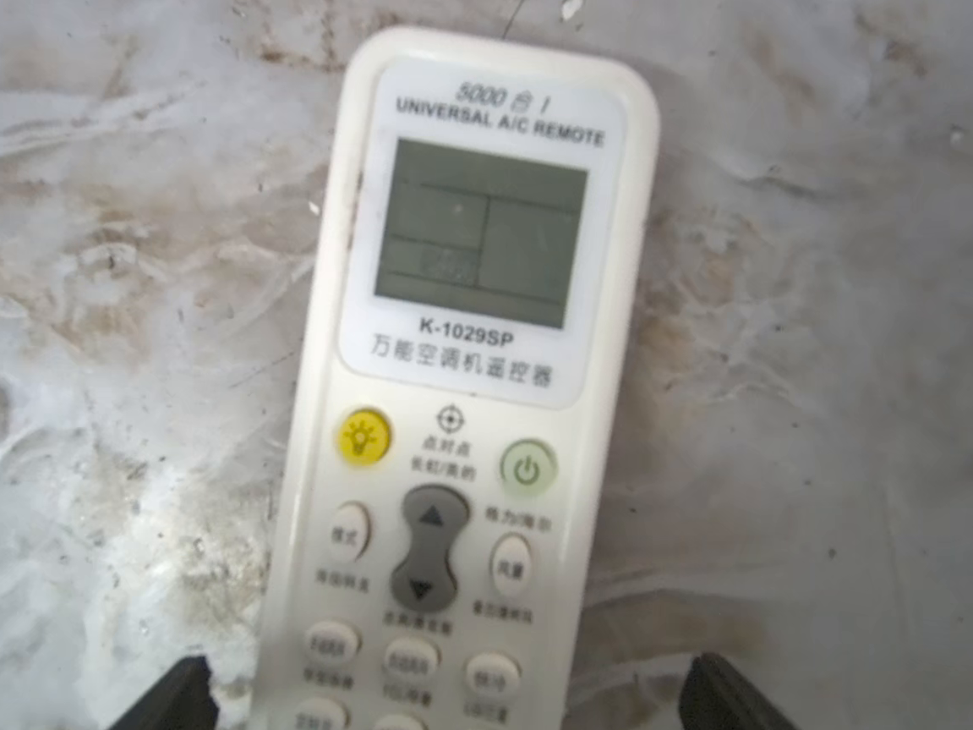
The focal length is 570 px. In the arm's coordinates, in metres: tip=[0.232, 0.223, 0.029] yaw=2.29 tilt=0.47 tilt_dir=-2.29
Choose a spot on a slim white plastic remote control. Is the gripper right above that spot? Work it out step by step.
Slim white plastic remote control: pixel (460, 430)
Spot straight below the gripper: (443, 686)
Gap right in the image: about 0.003 m
Gap up in the image: about 0.040 m
Image right, in the arm's axes = (cos(yaw), sin(yaw)) = (cos(2.29), sin(2.29)) = (-0.659, 0.752)
Image up, in the arm's axes = (-sin(yaw), cos(yaw)) = (-0.752, -0.659)
Move = gap right * image right + gap up * image up = 0.003 * (-0.659, 0.752) + 0.040 * (-0.752, -0.659) = (-0.032, -0.024) m
Goal = tip + move = (0.232, 0.223) + (-0.032, -0.024) = (0.200, 0.199) m
Length of the move = sqrt((-0.032)^2 + (-0.024)^2) = 0.040 m
Lined up (within 0.02 m)? 0.040 >= 0.02, so no
